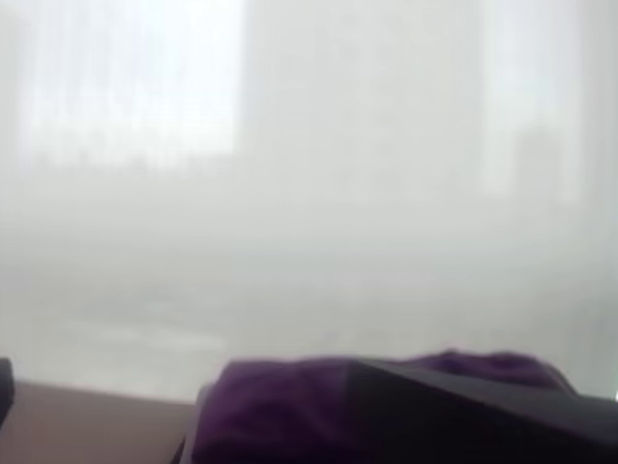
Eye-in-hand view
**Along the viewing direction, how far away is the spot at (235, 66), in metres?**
About 0.648 metres.

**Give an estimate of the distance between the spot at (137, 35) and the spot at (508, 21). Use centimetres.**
About 49.9 centimetres.

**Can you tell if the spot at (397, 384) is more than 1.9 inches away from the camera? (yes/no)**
Yes.

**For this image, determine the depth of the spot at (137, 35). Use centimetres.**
About 63.3 centimetres.

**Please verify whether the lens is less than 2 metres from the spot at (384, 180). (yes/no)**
Yes.

